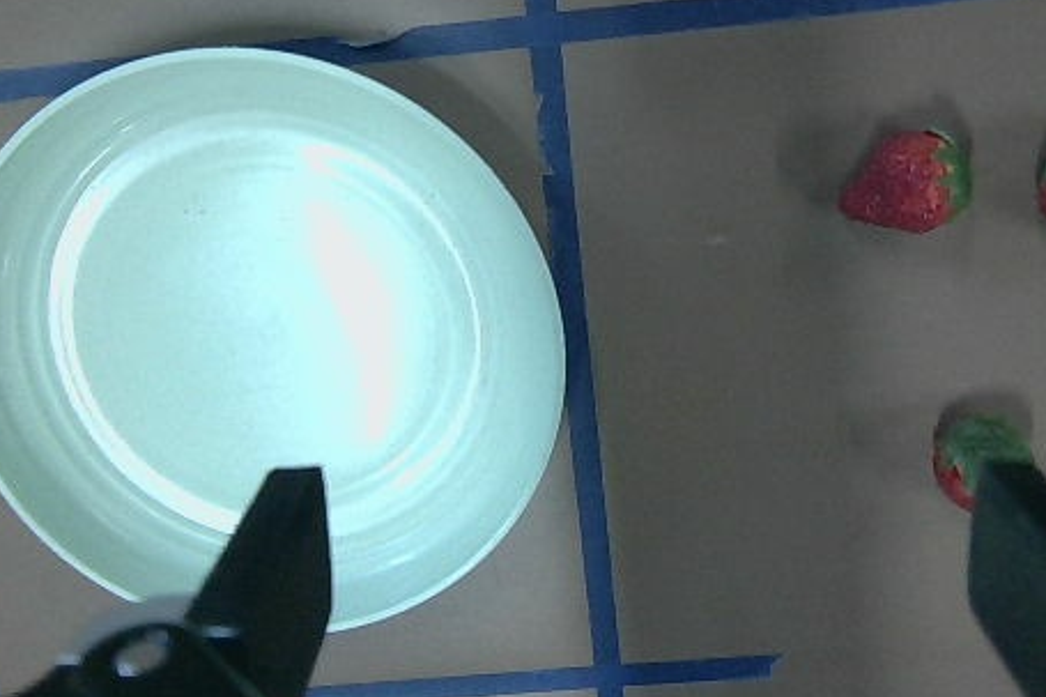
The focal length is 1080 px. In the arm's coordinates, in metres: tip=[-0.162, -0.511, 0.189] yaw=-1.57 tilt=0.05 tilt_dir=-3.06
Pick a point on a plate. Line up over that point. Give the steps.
Plate: pixel (233, 265)
Going straight down, the gripper lands at: (616, 205)
Offset right in the picture ≈ -0.124 m
Offset up in the picture ≈ -0.017 m
Picture right, in the arm's axes = (cos(yaw), sin(yaw)) = (cos(-1.57), sin(-1.57)) = (0.001, -1.000)
Picture up, in the arm's axes = (-sin(yaw), cos(yaw)) = (1.000, 0.001)
Move = offset right · picture right + offset up · picture up = -0.124 · (0.001, -1.000) + (-0.017) · (1.000, 0.001) = (-0.017, 0.124) m
New position = tip + move = (-0.162, -0.511) + (-0.017, 0.124) = (-0.179, -0.387) m
Distance to move = √((-0.017)² + 0.124²) = 0.125 m
Already lined up (within 0.02 m)? 0.125 ≥ 0.02, so no
